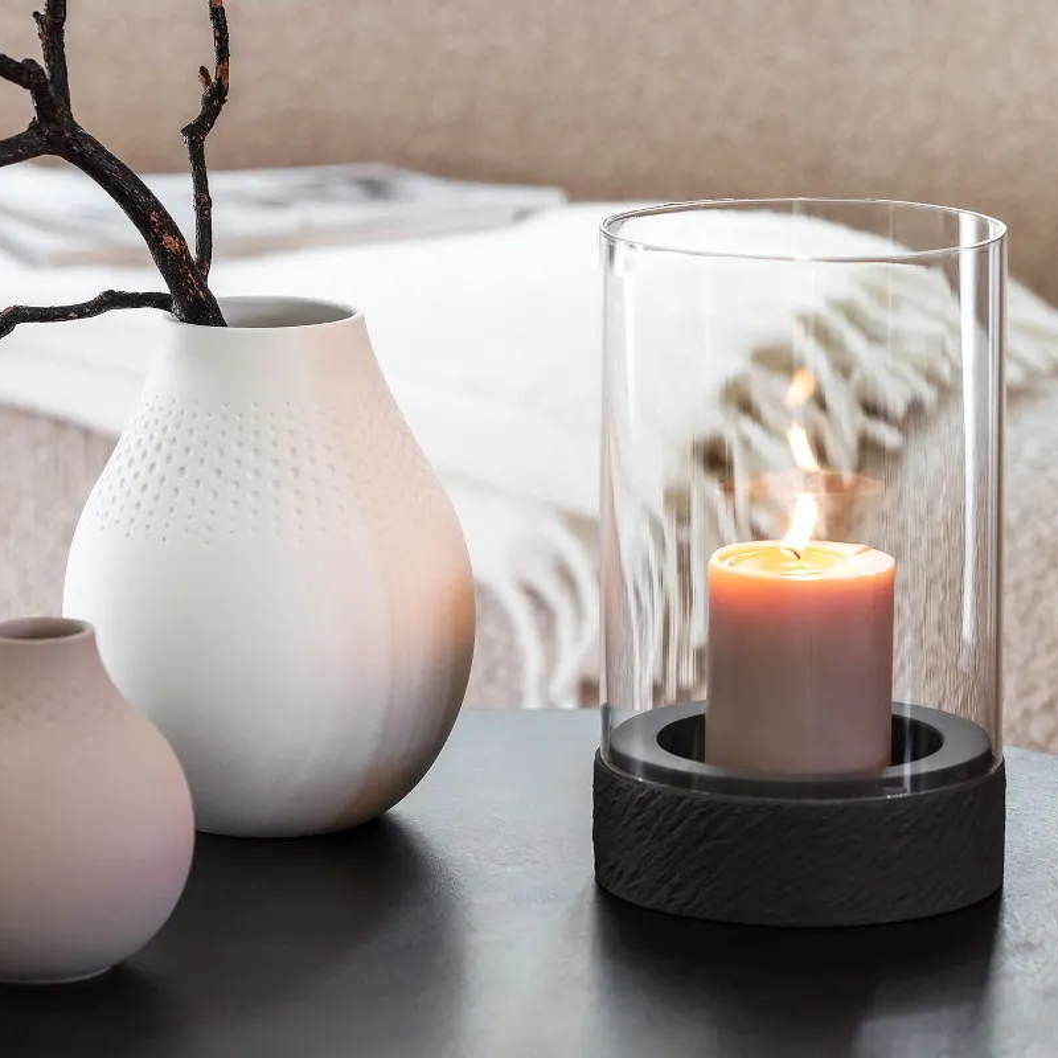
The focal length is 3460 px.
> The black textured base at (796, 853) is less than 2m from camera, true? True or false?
True.
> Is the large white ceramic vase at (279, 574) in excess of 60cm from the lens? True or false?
True.
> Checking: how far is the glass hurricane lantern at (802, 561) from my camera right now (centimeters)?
119.0
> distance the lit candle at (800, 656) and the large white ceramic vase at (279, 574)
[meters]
0.190
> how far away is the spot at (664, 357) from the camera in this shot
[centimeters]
120.4
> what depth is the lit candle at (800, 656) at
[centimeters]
116.1
